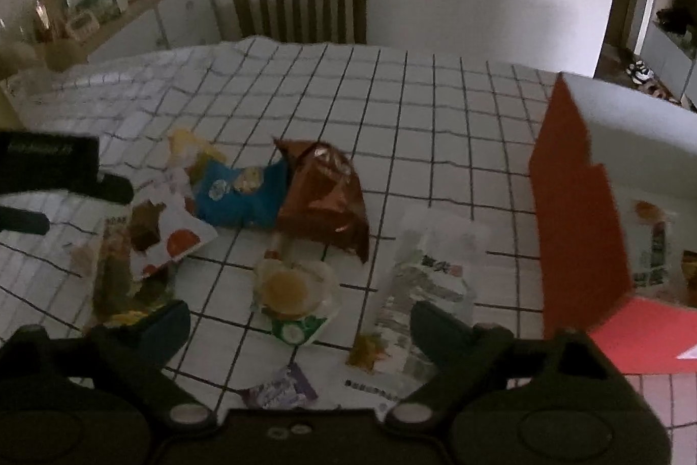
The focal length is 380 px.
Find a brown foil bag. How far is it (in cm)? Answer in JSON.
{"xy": [323, 208], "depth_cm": 25.9}
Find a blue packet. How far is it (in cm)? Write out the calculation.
Position in the image: (232, 197)
Endpoints: (239, 226), (242, 168)
Size in the image = √((242 - 239)² + (226 - 168)²) = 58 px
Physical size ≈ 4.8 cm
Depth = focal length · physical size / size in the image = 380 · 4.8 / 58 = 31.4 cm
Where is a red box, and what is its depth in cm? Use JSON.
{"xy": [608, 144], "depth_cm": 26.1}
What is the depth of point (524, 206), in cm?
29.1
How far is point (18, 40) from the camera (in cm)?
58.8
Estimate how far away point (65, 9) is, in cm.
67.8
